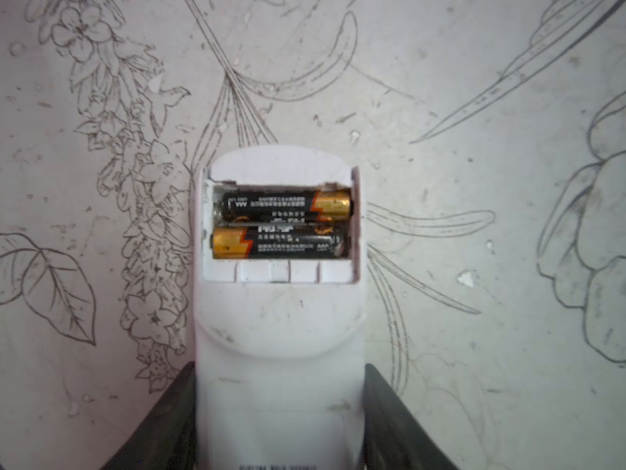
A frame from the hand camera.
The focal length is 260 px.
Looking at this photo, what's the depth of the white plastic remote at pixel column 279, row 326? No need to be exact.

80 millimetres, roughly.

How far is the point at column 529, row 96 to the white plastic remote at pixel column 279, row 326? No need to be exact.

Just about 118 millimetres.

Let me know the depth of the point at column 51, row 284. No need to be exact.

Around 92 millimetres.

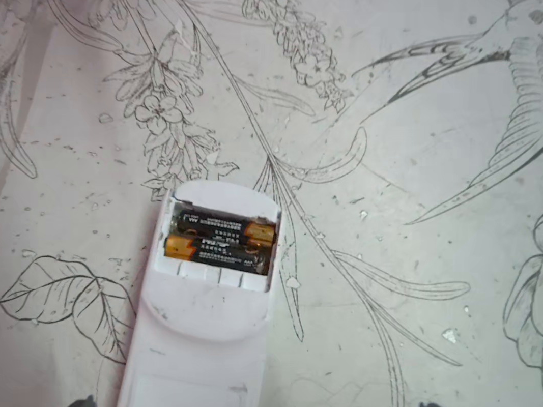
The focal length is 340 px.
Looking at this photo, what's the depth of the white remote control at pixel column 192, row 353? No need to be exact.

133 millimetres, roughly.

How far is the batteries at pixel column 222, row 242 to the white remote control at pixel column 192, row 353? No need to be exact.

Just about 44 millimetres.

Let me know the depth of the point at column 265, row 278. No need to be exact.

Around 143 millimetres.

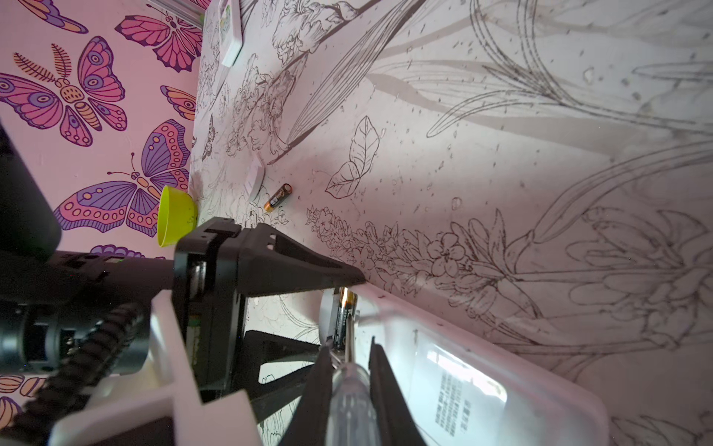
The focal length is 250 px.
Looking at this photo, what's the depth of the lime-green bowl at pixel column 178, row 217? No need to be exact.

461 millimetres, roughly.

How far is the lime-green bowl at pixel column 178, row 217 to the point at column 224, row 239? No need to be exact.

Just about 402 millimetres.

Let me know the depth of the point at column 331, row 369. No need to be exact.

Around 80 millimetres.

